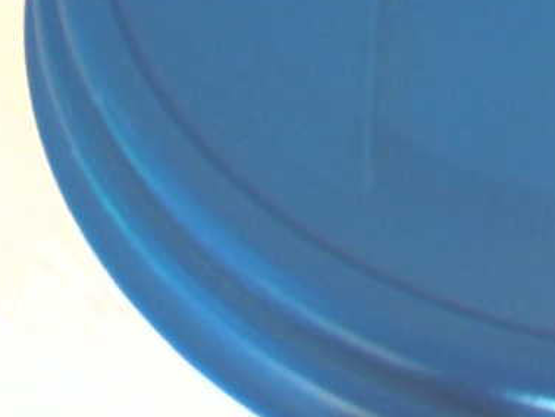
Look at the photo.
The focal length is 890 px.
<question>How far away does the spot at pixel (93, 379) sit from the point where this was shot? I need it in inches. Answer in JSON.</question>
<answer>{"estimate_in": 17.1}</answer>
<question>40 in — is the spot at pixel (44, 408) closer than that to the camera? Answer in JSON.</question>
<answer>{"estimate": true}</answer>
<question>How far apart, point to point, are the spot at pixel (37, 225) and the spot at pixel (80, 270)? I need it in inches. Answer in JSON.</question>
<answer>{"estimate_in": 1.2}</answer>
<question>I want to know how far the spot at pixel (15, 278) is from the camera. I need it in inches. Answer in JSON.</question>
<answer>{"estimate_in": 15.5}</answer>
